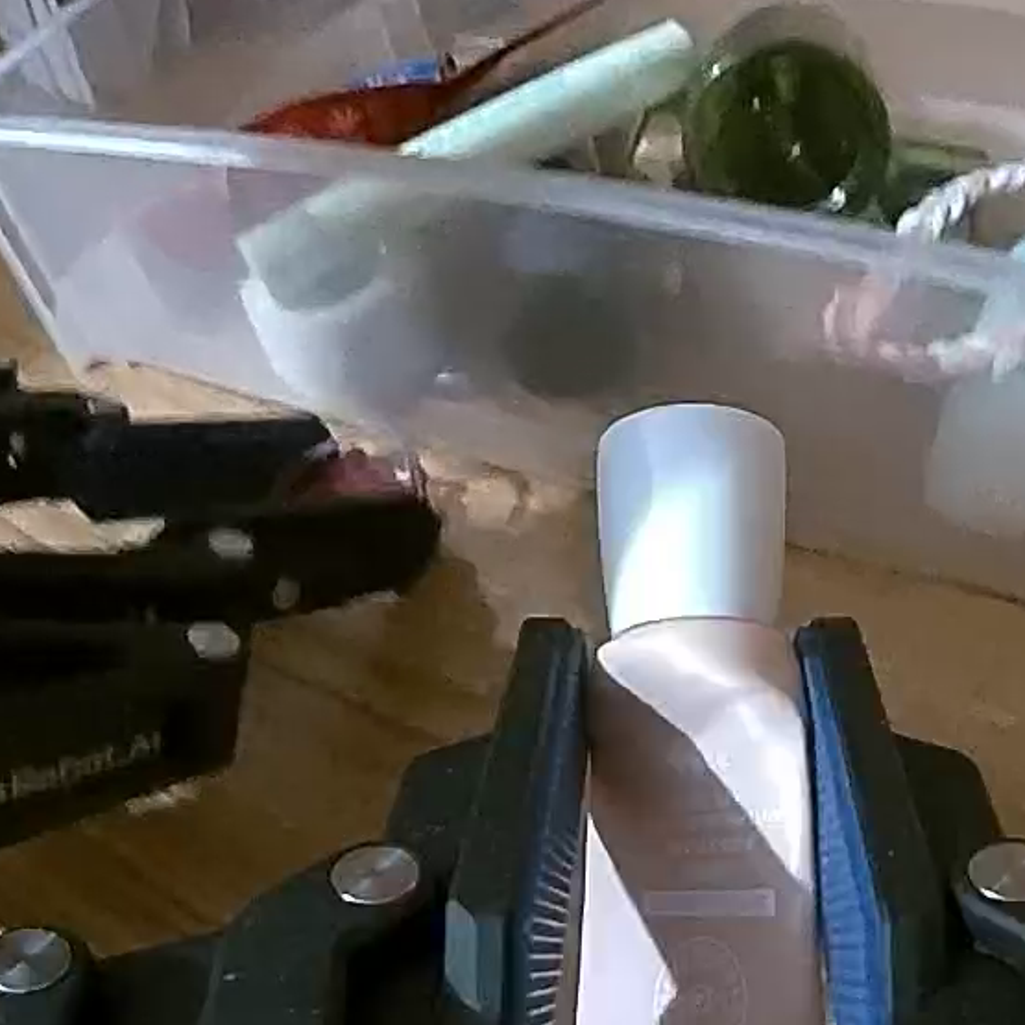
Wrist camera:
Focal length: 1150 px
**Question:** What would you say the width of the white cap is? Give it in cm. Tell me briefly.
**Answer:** The white cap: about 2.0 centimetres.

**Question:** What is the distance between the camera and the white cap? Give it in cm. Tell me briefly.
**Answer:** About 12.4 centimetres.

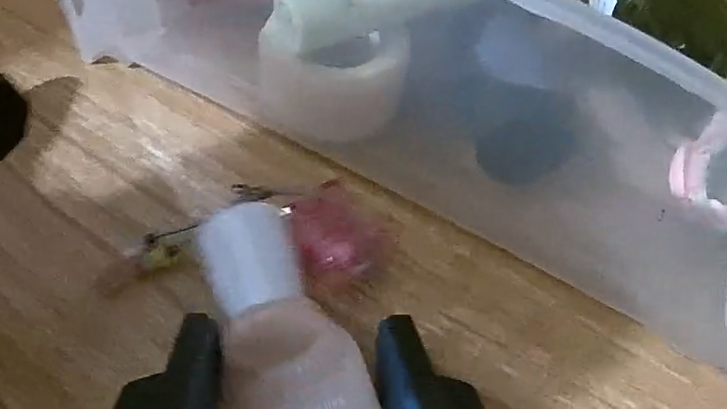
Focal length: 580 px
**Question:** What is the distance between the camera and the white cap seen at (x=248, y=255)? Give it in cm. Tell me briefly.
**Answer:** About 12.4 centimetres.

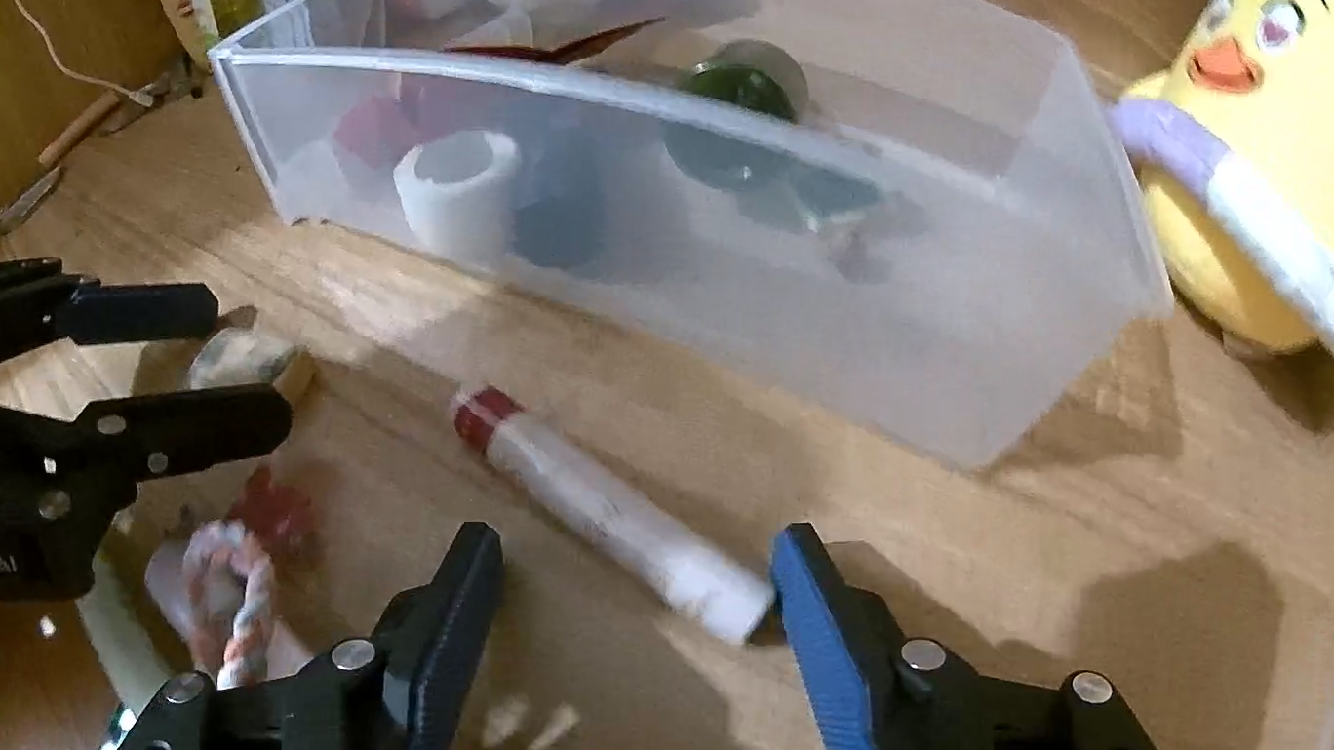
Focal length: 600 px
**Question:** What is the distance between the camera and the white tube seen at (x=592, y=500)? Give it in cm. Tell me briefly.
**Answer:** About 12.6 centimetres.

